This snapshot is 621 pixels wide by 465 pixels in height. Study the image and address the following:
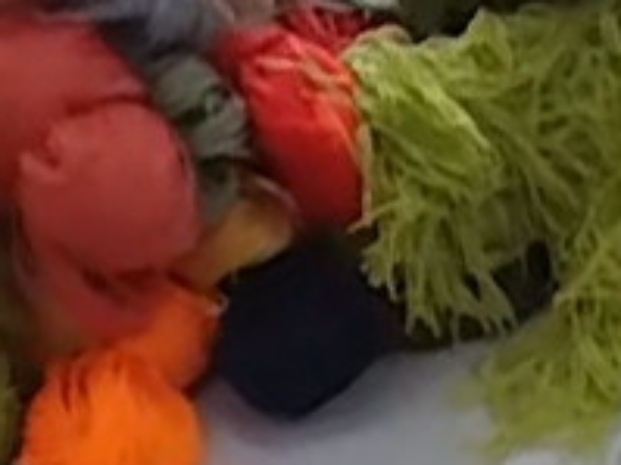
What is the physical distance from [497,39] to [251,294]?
0.141 m

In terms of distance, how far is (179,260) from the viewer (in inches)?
26.81

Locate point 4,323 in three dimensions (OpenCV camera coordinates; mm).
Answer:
(-119, 35, 683)

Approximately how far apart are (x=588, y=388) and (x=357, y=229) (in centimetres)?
10.5

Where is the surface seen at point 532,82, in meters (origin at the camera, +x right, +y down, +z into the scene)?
(0.087, -0.059, 0.697)

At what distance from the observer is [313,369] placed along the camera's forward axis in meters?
0.732

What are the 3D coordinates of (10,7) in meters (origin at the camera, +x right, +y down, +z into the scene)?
(-0.116, -0.087, 0.684)

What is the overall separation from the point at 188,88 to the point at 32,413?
0.446ft

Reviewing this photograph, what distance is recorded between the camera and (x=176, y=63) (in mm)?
676

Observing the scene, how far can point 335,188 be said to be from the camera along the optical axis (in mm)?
689

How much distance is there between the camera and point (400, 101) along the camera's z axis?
667 mm

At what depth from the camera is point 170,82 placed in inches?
26.02

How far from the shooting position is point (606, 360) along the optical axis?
66.2 centimetres

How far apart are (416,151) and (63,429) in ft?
0.555

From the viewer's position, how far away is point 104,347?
2.238 ft

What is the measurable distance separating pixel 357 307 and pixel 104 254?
0.108m

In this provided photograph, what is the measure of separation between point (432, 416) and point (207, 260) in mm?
108

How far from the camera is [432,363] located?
2.330ft
